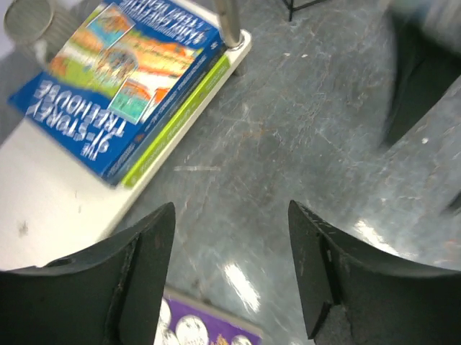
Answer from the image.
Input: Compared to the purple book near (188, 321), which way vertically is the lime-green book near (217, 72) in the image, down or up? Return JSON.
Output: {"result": "up"}
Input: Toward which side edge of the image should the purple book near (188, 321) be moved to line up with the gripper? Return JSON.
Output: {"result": "right"}
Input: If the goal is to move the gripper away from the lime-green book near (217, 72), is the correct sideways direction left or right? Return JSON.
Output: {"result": "right"}
